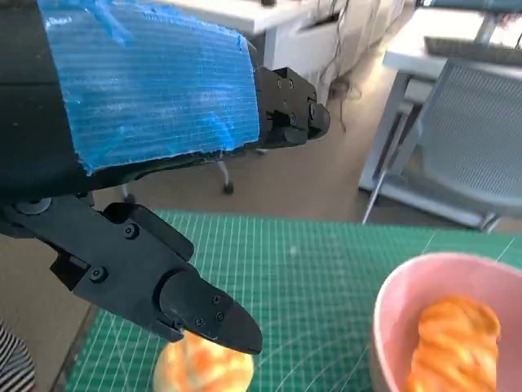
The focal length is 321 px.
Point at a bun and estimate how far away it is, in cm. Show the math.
Location: (205, 368)
Edge pixels: (157, 361), (253, 361)
Size in the image = 253 − 157 = 96 px
Real size ≈ 7.7 cm
Distance = focal length × real size / size in the image = 321 × 7.7 / 96 = 25.7 cm
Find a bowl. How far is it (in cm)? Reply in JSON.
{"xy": [390, 320], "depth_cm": 28.5}
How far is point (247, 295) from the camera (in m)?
0.353
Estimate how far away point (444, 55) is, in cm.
86.1
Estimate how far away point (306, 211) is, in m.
1.353
